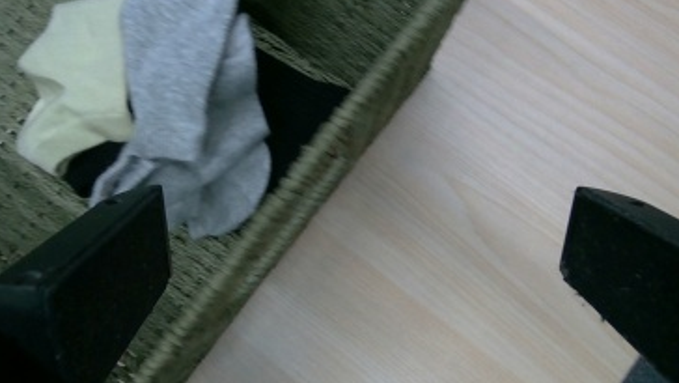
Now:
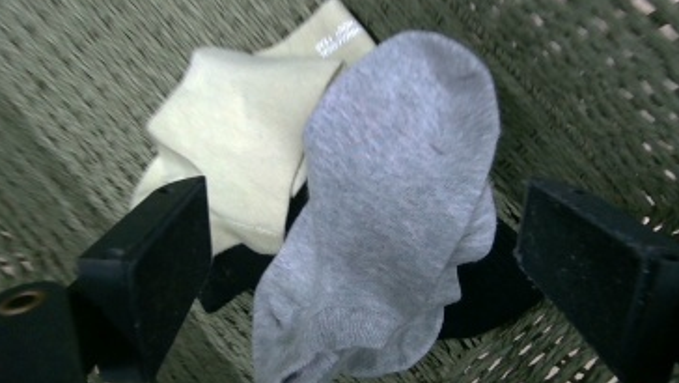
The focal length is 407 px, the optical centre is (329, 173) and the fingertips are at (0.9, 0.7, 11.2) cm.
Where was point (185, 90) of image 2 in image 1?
[48, 33]
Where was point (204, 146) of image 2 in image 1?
[62, 66]
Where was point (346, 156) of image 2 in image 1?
[145, 25]
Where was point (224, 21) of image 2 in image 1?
out of view
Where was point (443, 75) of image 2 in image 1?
out of view
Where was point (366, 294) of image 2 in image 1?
[172, 118]
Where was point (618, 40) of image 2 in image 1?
out of view
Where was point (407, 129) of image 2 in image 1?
[195, 4]
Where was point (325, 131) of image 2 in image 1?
[129, 12]
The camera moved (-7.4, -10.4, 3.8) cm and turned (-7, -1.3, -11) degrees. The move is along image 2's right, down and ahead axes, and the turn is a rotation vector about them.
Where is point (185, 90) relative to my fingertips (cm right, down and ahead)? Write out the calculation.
In image 1: (48, 33)
Lens distortion: small
Corrected for the turn = (48, 33) rotated by (7, 1.3, 11) degrees = (83, -76)
Parallax in y = -76 − 90 = -166 px
Pixels from centre = -76 − 173 = -249 px
Depth = (focal length × move down − pixels from centre × move ahead) ÷ parallax = (407 × (-10.4) − (-249) × 3.8) ÷ (-166) = (-4232.8 − (-946.2)) ÷ (-166) = -3286.6 ÷ (-166) = 19.8 cm
Right of the camera = (x − centre x) × depth ÷ focal length = (185 − 329) × 19.8 ÷ 407 = -7.0 cm
Down from the camera = (y − centre y) × depth ÷ focal length = (90 − 173) × 19.8 ÷ 407 = -4.0 cm
From the fingertips = (right, down, depth) − fingertips = (-7.0, -4.0, 19.8) − (0.9, 0.7, 11.2) = (-7.9, -4.7, 8.6) cm
Between the fingers? no
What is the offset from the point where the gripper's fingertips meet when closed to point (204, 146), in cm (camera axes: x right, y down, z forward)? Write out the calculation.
In image 1: (62, 66)
Lens distortion: small
Corrected for the turn = (62, 66) rotated by (7, 1.3, 11) degrees = (93, -38)
Parallax in y = -38 − 146 = -184 px
Pixels from centre = -38 − 173 = -211 px
Depth = (focal length × move down − pixels from centre × move ahead) ÷ parallax = (407 × (-10.4) − (-211) × 3.8) ÷ (-184) = (-4232.8 − (-801.8)) ÷ (-184) = -3431 ÷ (-184) = 18.6 cm
Right of the camera = (x − centre x) × depth ÷ focal length = (204 − 329) × 18.6 ÷ 407 = -5.7 cm
Down from the camera = (y − centre y) × depth ÷ focal length = (146 − 173) × 18.6 ÷ 407 = -1.2 cm
From the fingertips = (right, down, depth) − fingertips = (-5.7, -1.2, 18.6) − (0.9, 0.7, 11.2) = (-6.6, -1.9, 7.4) cm
Between the fingers? no
